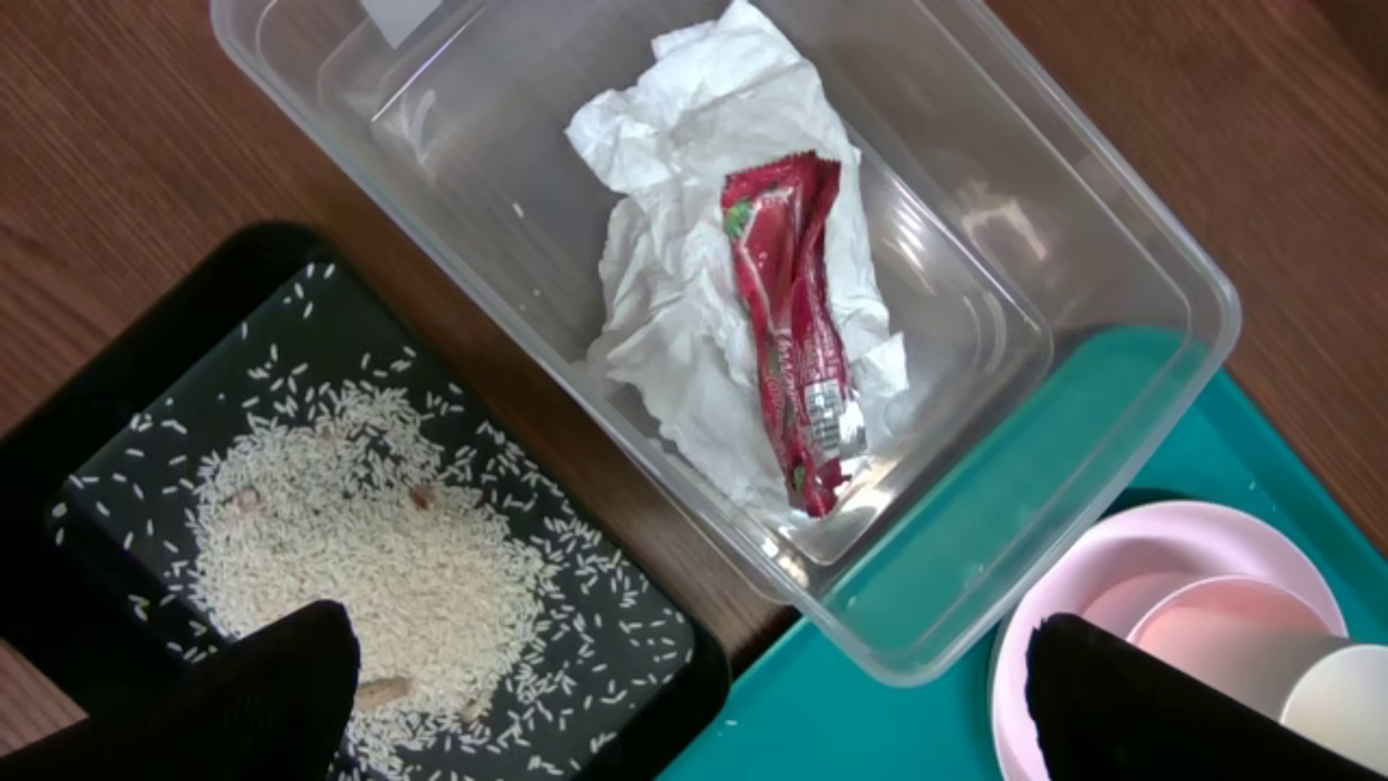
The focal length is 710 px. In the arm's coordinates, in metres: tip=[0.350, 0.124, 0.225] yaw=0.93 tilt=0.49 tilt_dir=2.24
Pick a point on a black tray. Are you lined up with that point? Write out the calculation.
Black tray: at (152, 404)
Spot straight below the gripper: (627, 472)
Gap right in the picture ≈ -0.203 m
Gap up in the picture ≈ 0.030 m
Picture right, in the arm's axes = (cos(yaw), sin(yaw)) = (cos(0.93), sin(0.93)) = (0.598, 0.802)
Picture up, in the arm's axes = (-sin(yaw), cos(yaw)) = (-0.802, 0.598)
Move = gap right * picture right + gap up * picture up = -0.203 * (0.598, 0.802) + 0.030 * (-0.802, 0.598) = (-0.145, -0.145) m
Target = tip + move = (0.350, 0.124) + (-0.145, -0.145) = (0.205, -0.021) m
Length of the move = sqrt((-0.145)^2 + (-0.145)^2) = 0.205 m
Lined up (within 0.02 m)? 0.205 >= 0.02, so no
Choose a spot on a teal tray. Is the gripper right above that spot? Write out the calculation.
Teal tray: at (812, 723)
Spot straight below the gripper: (627, 472)
Gap right in the picture ≈ 0.088 m
Gap up in the picture ≈ -0.119 m
Picture right, in the arm's axes = (cos(yaw), sin(yaw)) = (cos(0.93), sin(0.93)) = (0.598, 0.802)
Picture up, in the arm's axes = (-sin(yaw), cos(yaw)) = (-0.802, 0.598)
Move = gap right * picture right + gap up * picture up = 0.088 * (0.598, 0.802) + (-0.119) * (-0.802, 0.598) = (0.148, -0.001) m
Target = tip + move = (0.350, 0.124) + (0.148, -0.001) = (0.498, 0.123) m
Length of the move = sqrt(0.148^2 + (-0.001)^2) = 0.148 m
Lined up (within 0.02 m)? 0.148 >= 0.02, so no
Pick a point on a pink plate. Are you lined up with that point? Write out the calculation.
Pink plate: at (1198, 539)
Spot straight below the gripper: (627, 472)
Gap right in the picture ≈ 0.280 m
Gap up in the picture ≈ -0.033 m
Picture right, in the arm's axes = (cos(yaw), sin(yaw)) = (cos(0.93), sin(0.93)) = (0.598, 0.802)
Picture up, in the arm's axes = (-sin(yaw), cos(yaw)) = (-0.802, 0.598)
Move = gap right * picture right + gap up * picture up = 0.280 * (0.598, 0.802) + (-0.033) * (-0.802, 0.598) = (0.194, 0.205) m
Target = tip + move = (0.350, 0.124) + (0.194, 0.205) = (0.544, 0.329) m
Length of the move = sqrt(0.194^2 + 0.205^2) = 0.282 m
Lined up (within 0.02 m)? 0.282 >= 0.02, so no
